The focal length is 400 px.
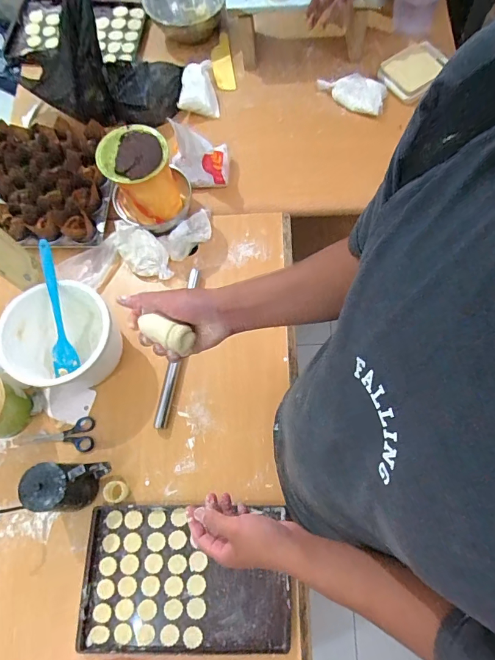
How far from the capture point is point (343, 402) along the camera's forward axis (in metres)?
0.329

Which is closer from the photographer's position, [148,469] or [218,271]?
[148,469]

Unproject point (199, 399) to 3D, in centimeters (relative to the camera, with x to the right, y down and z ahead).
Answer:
(-9.6, 15.0, 81.9)

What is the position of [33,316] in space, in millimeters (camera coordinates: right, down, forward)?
(-413, -19, 830)

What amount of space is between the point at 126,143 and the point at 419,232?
2.483 feet

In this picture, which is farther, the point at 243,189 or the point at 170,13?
the point at 170,13

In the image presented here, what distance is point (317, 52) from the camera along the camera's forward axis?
4.182 feet

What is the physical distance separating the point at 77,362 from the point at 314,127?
844 millimetres

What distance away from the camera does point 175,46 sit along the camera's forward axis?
4.128ft

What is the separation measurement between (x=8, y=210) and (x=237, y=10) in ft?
2.494

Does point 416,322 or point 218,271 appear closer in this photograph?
point 416,322

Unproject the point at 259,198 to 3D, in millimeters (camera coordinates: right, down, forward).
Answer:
(38, -330, 1069)

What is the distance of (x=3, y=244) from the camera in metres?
0.742

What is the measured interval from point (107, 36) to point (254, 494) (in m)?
1.319

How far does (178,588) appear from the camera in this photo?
0.681 m

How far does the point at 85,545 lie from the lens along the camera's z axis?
0.739 meters

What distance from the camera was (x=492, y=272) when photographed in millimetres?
198

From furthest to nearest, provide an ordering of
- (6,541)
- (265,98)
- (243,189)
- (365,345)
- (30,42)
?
(30,42)
(265,98)
(243,189)
(6,541)
(365,345)

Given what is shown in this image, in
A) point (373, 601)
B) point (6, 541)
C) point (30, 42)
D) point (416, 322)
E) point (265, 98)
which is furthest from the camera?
point (30, 42)

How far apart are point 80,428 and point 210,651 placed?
1.593ft

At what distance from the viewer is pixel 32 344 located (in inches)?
33.07

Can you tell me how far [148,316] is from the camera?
0.510 meters

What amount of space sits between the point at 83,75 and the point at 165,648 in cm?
127.0
